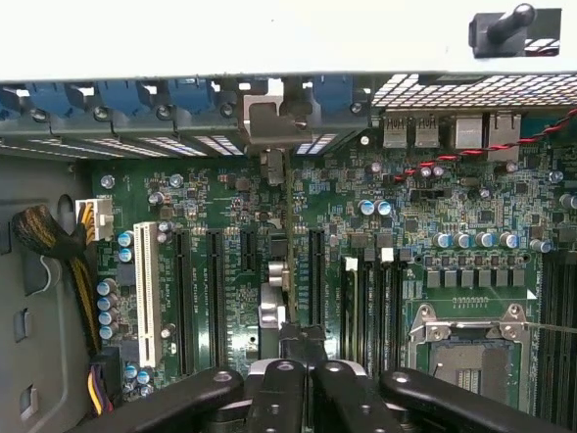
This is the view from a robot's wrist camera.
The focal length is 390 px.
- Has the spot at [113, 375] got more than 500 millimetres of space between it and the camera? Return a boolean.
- False
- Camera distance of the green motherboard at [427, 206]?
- Seen from the camera, the green motherboard at [427, 206] lies at a depth of 237 millimetres.
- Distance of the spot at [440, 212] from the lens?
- From the lens, the spot at [440, 212] is about 237 millimetres away.
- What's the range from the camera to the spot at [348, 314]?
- Along the camera's viewing axis, the spot at [348, 314] is 227 millimetres out.
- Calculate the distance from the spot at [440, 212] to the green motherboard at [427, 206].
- The Euclidean distance from the spot at [440, 212] to the green motherboard at [427, 206] measures 9 millimetres.
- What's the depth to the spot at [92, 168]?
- The spot at [92, 168] is at a depth of 231 millimetres.
